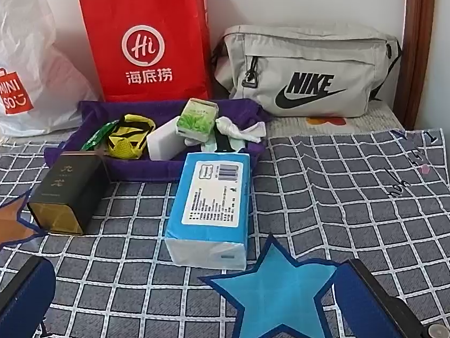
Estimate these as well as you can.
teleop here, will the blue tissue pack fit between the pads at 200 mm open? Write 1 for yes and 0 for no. 1
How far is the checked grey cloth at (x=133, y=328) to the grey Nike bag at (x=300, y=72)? 515 mm.
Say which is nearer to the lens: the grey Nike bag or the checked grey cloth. The checked grey cloth.
